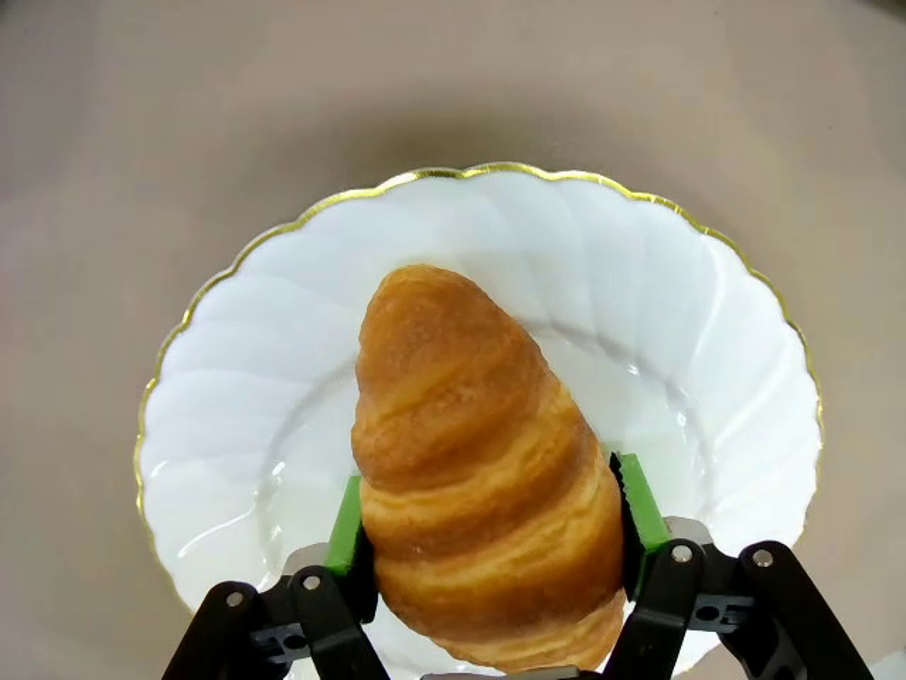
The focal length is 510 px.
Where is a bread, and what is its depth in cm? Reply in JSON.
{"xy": [491, 495], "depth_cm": 10.0}
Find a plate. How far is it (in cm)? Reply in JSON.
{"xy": [674, 346], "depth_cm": 12.6}
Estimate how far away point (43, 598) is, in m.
0.18
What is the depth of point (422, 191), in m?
0.11
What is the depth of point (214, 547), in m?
0.15
